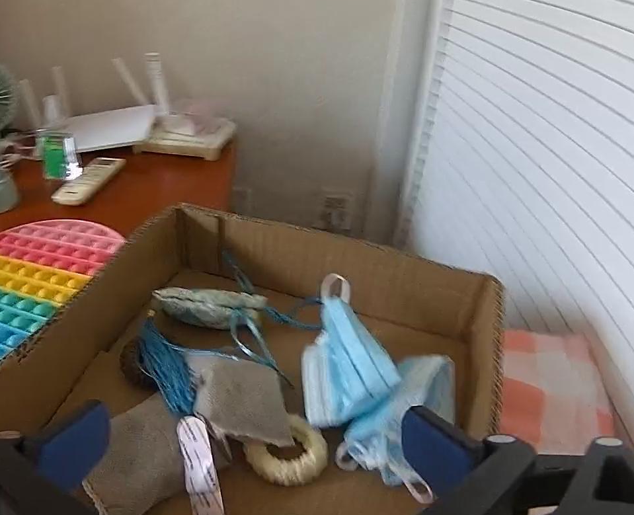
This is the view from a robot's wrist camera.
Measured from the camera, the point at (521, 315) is 0.52 meters away.
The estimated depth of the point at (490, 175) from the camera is 0.62 meters.
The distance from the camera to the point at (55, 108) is 0.60 meters.
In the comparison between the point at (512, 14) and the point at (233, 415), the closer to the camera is the point at (233, 415).
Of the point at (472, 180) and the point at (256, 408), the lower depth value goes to the point at (256, 408).
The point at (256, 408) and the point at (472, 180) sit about 0.52 meters from each other.
